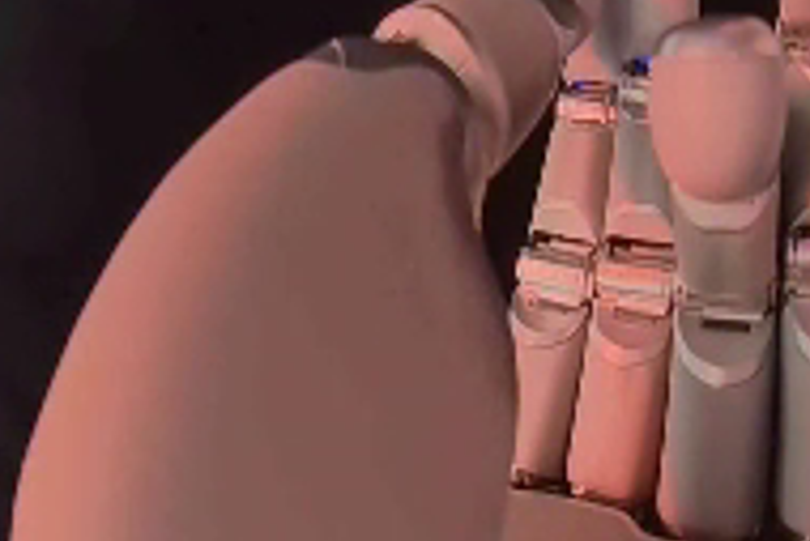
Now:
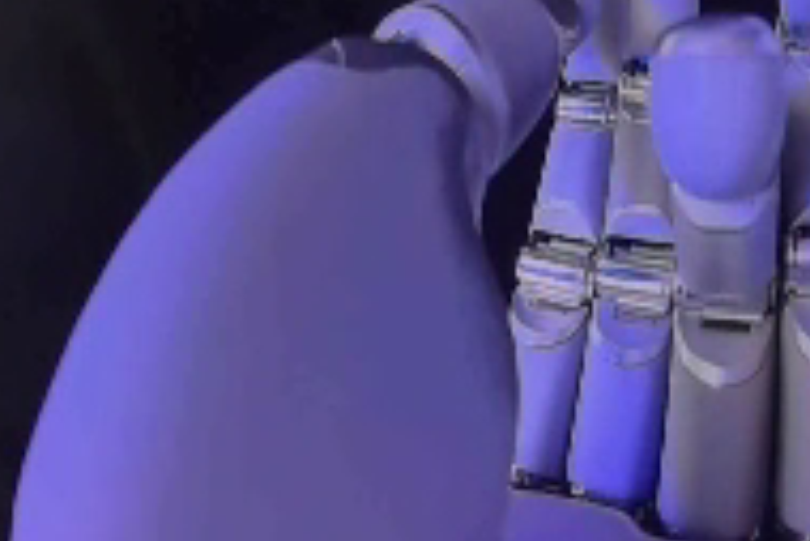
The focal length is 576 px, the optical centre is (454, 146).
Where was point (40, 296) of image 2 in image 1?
[55, 257]
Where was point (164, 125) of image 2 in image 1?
[172, 78]
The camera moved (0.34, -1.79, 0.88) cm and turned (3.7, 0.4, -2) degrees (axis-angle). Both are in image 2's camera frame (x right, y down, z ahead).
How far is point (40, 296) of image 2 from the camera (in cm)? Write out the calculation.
In image 1: (55, 257)
Lens distortion: too large to triangulate
Estimated depth ≈ 69.2 cm
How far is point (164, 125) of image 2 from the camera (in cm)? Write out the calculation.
In image 1: (172, 78)
Lens distortion: too large to triangulate
Estimated depth ≈ 69.5 cm
